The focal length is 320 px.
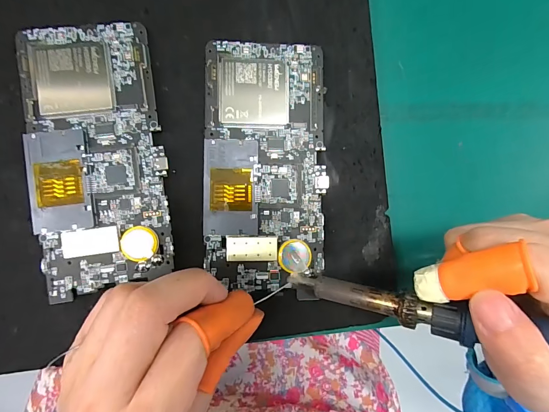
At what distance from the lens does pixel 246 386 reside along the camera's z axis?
13.05 inches

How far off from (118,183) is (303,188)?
109 mm

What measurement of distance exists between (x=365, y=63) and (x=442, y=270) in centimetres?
14.1

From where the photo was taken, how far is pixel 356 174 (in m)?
0.210

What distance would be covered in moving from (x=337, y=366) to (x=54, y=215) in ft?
0.968

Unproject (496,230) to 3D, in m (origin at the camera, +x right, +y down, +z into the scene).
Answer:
(0.096, 0.011, 0.140)

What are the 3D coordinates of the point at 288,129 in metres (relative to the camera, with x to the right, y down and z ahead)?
(0.009, -0.047, 0.199)

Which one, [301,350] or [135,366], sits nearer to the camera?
[135,366]

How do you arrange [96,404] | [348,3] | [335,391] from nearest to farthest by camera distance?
[96,404] < [348,3] < [335,391]

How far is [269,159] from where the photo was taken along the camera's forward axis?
0.198 m

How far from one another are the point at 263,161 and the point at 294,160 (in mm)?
19

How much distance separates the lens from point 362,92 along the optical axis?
21.1 centimetres

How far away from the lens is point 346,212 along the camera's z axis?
20.9 cm

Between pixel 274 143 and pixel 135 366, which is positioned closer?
pixel 135 366

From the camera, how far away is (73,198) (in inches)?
7.17

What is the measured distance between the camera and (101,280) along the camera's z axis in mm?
185

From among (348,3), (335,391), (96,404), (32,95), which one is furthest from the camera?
(335,391)

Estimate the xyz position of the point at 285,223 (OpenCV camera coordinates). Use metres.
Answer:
(0.007, 0.010, 0.197)

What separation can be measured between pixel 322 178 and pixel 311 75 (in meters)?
0.064

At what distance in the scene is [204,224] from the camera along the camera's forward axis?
7.45 inches

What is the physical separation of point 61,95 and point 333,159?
163mm

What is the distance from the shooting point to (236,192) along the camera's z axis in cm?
19.3

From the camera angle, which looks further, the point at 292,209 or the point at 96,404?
the point at 292,209
